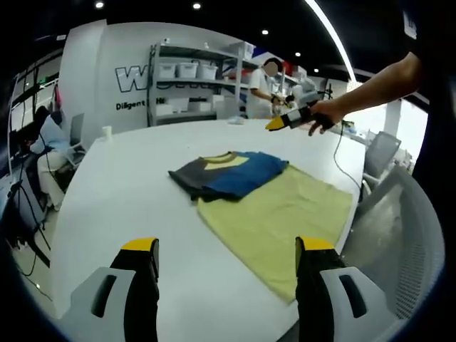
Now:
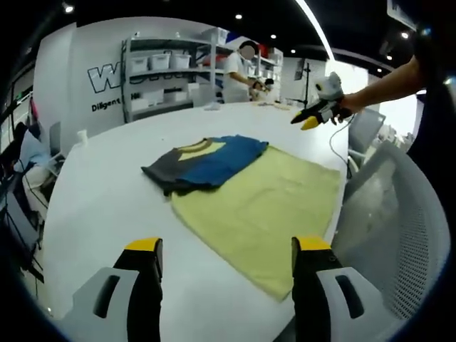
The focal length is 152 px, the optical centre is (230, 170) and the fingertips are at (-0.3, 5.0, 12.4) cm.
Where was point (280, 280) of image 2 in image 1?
[291, 283]
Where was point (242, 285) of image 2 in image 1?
[257, 287]
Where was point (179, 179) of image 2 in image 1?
[205, 187]
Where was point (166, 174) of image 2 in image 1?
[192, 180]
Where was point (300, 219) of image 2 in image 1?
[314, 234]
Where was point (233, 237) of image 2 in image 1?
[253, 244]
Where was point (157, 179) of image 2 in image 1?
[184, 184]
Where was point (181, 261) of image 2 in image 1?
[202, 261]
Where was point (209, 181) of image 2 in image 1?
[233, 191]
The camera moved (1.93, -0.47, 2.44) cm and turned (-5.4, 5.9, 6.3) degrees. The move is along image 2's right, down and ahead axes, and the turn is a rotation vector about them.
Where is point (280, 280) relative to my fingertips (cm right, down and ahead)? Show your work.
Same point in image 1: (291, 283)
Lens distortion: too large to triangulate
Depth ≈ 14.1 cm
Right of the camera ≈ 6.1 cm
Down from the camera ≈ 13.4 cm
Offset = (right, down, depth) - fingertips = (6.1, 13.4, 14.1) - (-0.3, 5.0, 12.4) = (6.4, 8.4, 1.7) cm
If I closed now, would that point be between the fingertips? no
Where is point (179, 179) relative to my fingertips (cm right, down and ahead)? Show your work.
Same point in image 1: (205, 187)
Lens distortion: too large to triangulate
Depth ≈ 28.9 cm
Right of the camera ≈ -10.1 cm
Down from the camera ≈ 1.9 cm
Offset = (right, down, depth) - fingertips = (-10.1, 1.9, 28.9) - (-0.3, 5.0, 12.4) = (-9.8, -3.1, 16.5) cm
If I closed now, would that point be between the fingertips? no
